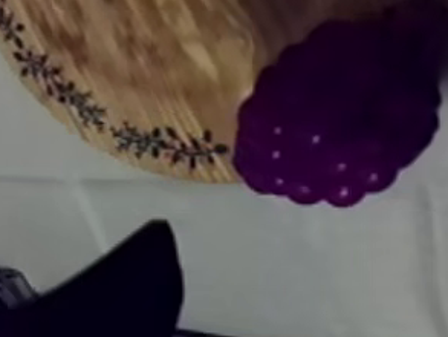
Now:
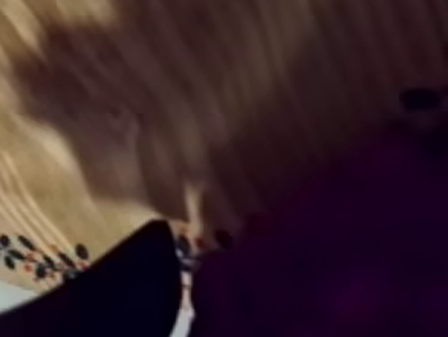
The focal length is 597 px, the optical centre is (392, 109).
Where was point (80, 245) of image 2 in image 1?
[207, 131]
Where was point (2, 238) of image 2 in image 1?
[155, 131]
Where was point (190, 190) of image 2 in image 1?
hidden
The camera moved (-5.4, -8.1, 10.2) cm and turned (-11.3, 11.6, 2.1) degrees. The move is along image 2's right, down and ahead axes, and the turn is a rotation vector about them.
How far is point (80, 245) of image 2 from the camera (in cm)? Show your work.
Match in image 1: (207, 131)
Lens distortion: too large to triangulate
Estimated depth ≈ 16.1 cm
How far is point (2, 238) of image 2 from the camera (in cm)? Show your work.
Match in image 1: (155, 131)
Lens distortion: too large to triangulate
Estimated depth ≈ 16.4 cm
